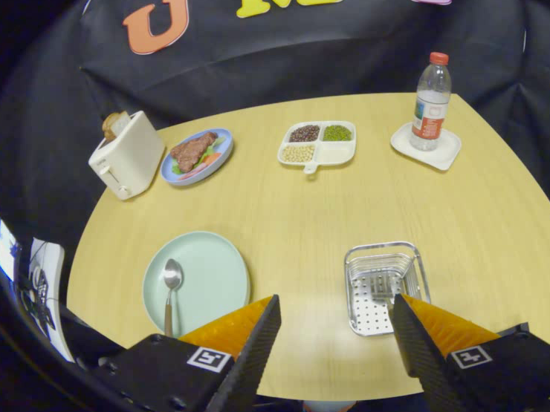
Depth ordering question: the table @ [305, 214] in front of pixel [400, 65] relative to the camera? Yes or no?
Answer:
yes
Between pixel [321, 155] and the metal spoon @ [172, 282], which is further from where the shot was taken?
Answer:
pixel [321, 155]
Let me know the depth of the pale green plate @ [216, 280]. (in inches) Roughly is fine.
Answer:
14 in
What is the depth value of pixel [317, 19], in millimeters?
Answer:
523 mm
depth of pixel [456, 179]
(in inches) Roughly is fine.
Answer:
14 in
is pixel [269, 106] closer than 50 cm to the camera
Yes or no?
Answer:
no
